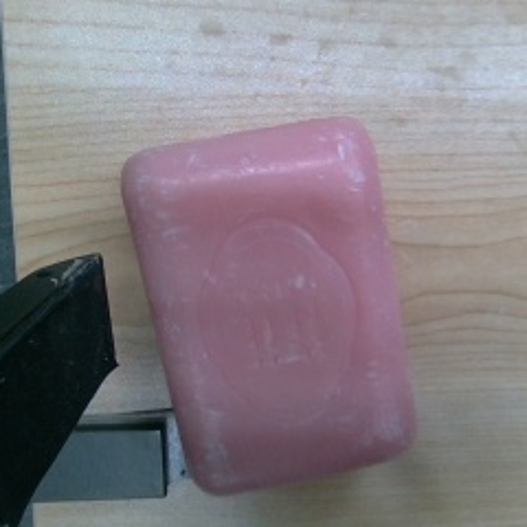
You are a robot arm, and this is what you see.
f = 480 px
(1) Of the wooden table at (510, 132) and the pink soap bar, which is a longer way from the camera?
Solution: The wooden table
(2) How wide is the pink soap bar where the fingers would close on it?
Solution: Around 1.9 inches
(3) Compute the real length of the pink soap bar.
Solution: Around 2.9 inches
